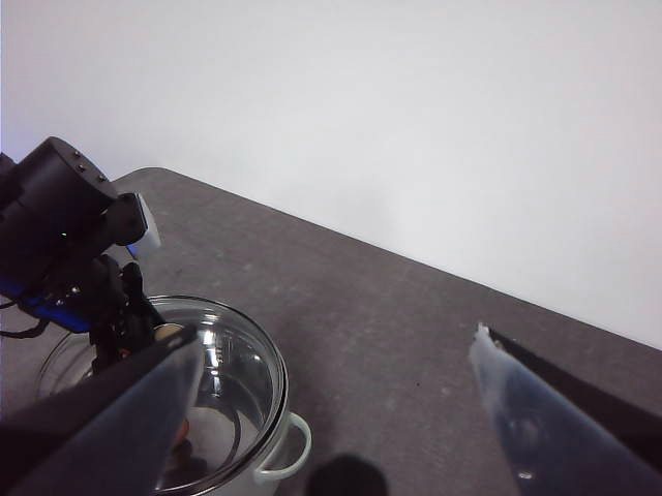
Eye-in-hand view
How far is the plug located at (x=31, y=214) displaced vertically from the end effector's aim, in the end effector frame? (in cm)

I'd need a view that shows the plug, and this one doesn't.

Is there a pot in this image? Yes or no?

Yes

